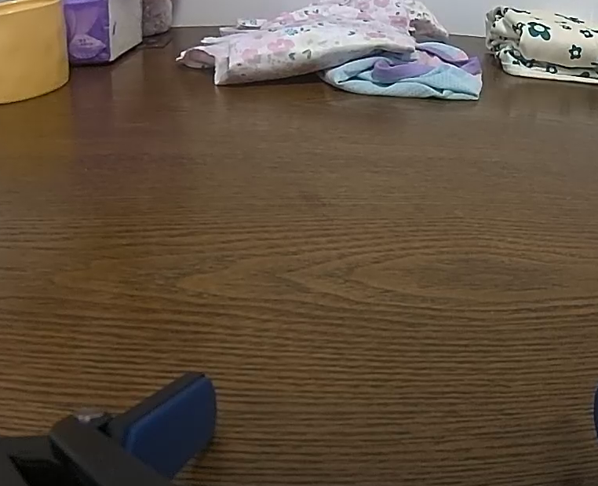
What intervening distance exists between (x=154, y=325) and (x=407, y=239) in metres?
0.116

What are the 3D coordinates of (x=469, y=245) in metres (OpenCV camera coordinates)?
(0.075, 0.001, 0.249)

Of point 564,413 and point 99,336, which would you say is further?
point 99,336

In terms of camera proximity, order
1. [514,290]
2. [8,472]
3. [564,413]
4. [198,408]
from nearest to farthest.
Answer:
[8,472]
[198,408]
[564,413]
[514,290]

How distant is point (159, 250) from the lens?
25.0cm

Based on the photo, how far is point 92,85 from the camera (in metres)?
0.484

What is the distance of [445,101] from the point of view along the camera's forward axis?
432mm

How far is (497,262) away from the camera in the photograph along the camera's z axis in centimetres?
23.7

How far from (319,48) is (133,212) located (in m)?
0.246

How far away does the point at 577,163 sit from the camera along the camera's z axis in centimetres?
33.2

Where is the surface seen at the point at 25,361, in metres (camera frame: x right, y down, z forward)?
(-0.097, 0.040, 0.186)

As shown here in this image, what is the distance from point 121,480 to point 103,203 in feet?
0.755

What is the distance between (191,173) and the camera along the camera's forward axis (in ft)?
1.043

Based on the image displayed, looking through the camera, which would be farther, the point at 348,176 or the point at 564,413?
the point at 348,176

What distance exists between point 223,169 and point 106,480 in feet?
0.833

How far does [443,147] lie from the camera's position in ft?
1.145

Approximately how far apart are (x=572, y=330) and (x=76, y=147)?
30.8 cm

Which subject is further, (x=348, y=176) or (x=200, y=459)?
(x=348, y=176)

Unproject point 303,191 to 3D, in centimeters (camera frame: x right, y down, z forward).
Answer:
(0.2, -2.6, 29.5)

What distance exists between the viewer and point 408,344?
19.4 cm

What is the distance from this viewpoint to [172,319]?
20.7cm

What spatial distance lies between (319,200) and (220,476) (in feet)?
0.550

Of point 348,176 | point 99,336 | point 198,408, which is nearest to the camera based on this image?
point 198,408
